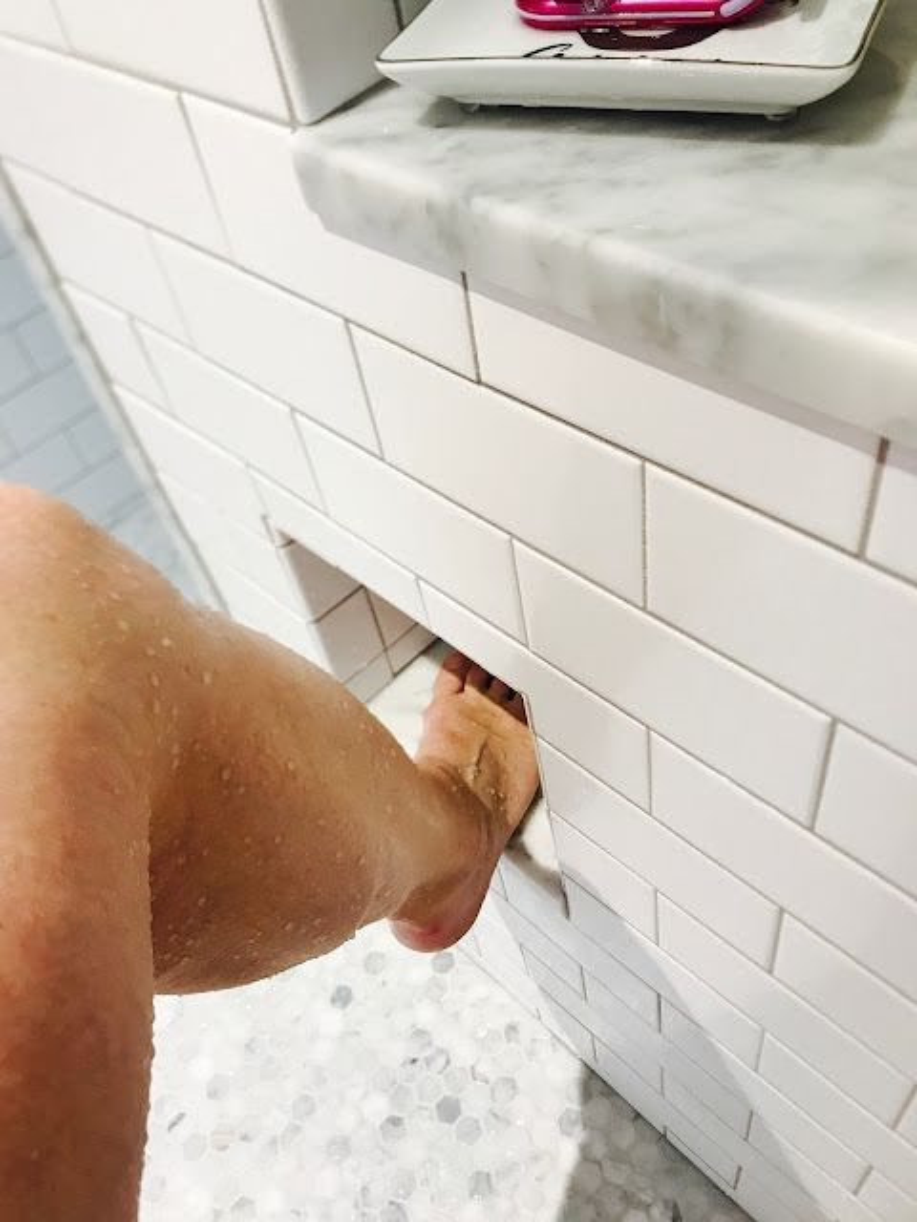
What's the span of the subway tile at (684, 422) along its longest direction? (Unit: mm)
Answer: 140 millimeters end to end.
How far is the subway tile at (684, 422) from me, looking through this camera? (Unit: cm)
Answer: The camera is 49.0 centimeters from the subway tile at (684, 422).
